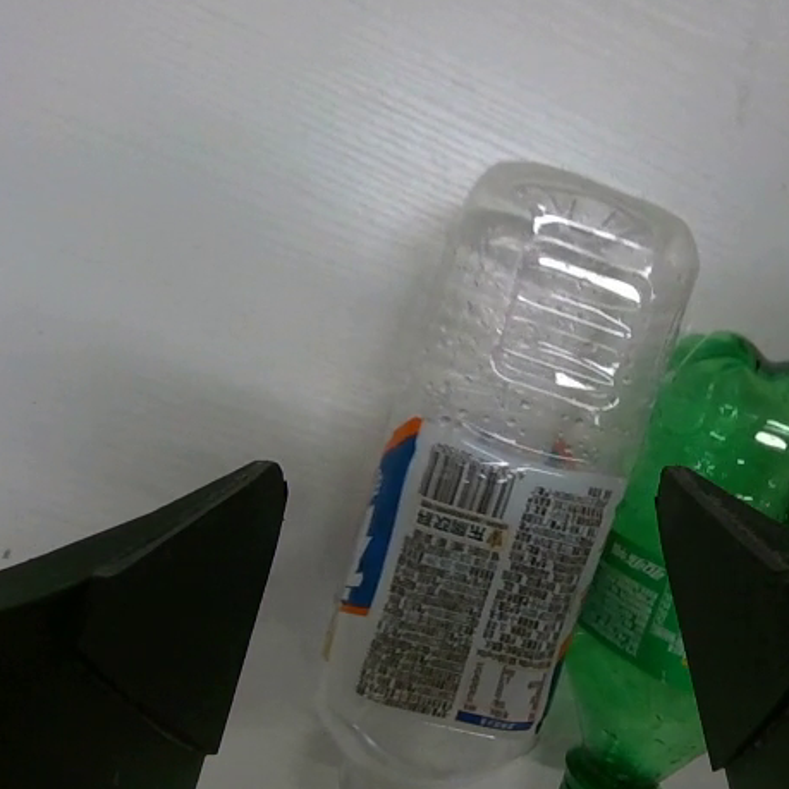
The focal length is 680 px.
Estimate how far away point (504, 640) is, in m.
0.164
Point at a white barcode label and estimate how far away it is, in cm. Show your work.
Position in the image: (487, 569)
Edge pixels: (424, 715), (512, 463)
Size in pixels = √((512 - 424)² + (715 - 463)²) = 267 px
True size ≈ 6.5 cm
Depth = focal length × true size / size in pixels = 680 × 6.5 / 267 = 16.6 cm
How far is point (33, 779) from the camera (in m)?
0.074
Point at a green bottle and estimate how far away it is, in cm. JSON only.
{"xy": [762, 427], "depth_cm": 17.8}
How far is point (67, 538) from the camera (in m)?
0.206
